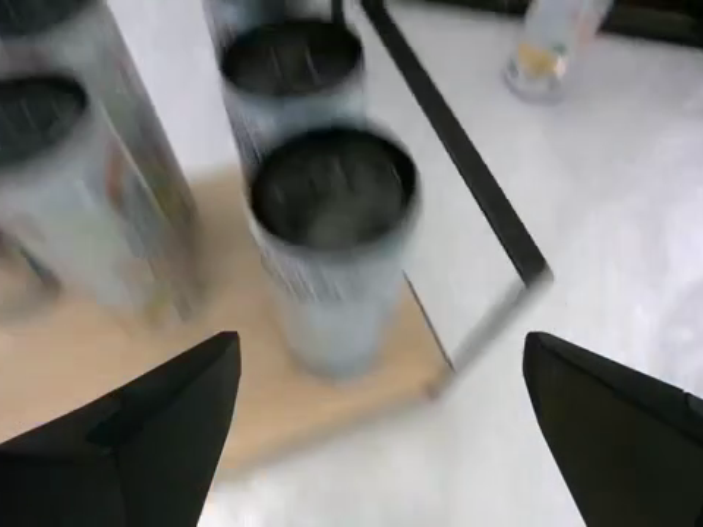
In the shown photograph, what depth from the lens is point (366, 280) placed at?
0.504 ft

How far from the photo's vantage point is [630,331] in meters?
0.355

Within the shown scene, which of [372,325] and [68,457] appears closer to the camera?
[68,457]

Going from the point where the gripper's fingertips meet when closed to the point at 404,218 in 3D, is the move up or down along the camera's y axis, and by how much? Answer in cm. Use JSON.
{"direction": "up", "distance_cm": 3.4}

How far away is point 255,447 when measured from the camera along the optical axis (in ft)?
0.844

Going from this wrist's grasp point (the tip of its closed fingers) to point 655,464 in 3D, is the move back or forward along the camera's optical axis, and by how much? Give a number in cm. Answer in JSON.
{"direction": "back", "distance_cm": 4.1}

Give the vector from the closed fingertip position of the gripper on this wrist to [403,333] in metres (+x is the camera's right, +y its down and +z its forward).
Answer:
(0.026, 0.023, 0.186)

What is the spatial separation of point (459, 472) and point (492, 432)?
0.115ft

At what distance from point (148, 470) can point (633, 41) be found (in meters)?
0.618

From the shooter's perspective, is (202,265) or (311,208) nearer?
(311,208)

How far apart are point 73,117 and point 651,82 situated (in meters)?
0.529

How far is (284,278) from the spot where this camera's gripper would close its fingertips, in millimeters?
61

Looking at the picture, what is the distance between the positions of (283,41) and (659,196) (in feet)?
1.233

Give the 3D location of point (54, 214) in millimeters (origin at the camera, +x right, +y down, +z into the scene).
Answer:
(-105, -17, 163)

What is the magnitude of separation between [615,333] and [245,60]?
32.2 cm

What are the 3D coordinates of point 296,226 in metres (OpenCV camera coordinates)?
(-0.017, -0.011, 0.146)

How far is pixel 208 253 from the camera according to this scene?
0.312m

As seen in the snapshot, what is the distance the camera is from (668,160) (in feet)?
1.435

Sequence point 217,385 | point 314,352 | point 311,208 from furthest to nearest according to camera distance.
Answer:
point 314,352
point 311,208
point 217,385

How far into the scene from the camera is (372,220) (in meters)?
0.148

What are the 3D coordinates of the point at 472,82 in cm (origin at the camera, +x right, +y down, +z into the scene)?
(11.8, -17.8, 47.0)

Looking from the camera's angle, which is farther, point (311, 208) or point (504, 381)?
point (504, 381)

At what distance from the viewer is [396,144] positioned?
160 mm

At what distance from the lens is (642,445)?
7.1 cm

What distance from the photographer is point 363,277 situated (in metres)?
0.151

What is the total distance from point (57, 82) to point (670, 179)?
0.467 metres

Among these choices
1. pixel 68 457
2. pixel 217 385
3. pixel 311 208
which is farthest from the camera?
pixel 311 208
